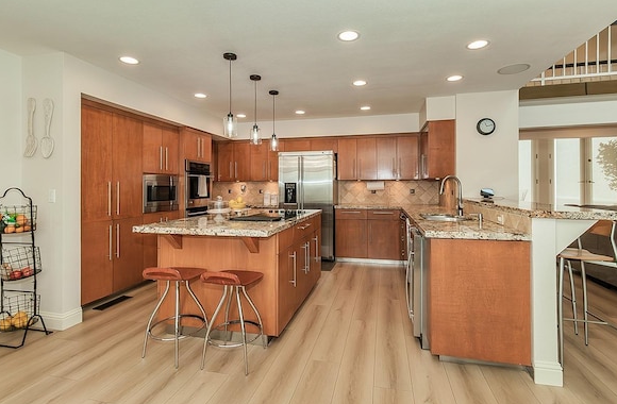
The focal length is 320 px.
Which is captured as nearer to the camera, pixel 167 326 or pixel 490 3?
pixel 490 3

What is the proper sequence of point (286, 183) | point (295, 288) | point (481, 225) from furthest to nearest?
point (286, 183) > point (295, 288) > point (481, 225)

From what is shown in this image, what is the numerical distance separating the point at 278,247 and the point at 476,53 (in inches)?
98.0

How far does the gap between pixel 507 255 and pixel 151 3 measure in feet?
9.41

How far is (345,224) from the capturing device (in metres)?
5.37

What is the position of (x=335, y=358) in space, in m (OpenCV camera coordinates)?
(0.20, 1.14, 2.34)

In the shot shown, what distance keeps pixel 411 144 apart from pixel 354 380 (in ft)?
13.4

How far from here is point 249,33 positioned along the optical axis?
2.47m

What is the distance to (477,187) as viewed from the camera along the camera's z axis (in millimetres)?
4169

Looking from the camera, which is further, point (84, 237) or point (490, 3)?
point (84, 237)

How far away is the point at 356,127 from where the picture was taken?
5.47 m

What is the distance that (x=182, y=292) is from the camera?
2.76 meters

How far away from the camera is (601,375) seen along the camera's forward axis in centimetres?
207

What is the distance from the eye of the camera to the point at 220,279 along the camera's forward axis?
7.20 ft

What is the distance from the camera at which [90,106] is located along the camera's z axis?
331 centimetres

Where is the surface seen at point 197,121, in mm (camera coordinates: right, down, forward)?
(-1708, -1241, 4927)

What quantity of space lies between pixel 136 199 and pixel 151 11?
2.38 metres

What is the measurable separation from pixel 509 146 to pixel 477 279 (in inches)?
106

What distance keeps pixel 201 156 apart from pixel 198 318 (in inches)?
121

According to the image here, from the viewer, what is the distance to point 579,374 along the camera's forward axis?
6.85 feet

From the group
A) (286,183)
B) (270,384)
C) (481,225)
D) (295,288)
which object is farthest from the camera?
(286,183)

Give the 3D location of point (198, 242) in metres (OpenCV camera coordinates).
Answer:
(-0.92, 0.34, 2.70)

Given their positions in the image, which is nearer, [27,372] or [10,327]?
[27,372]
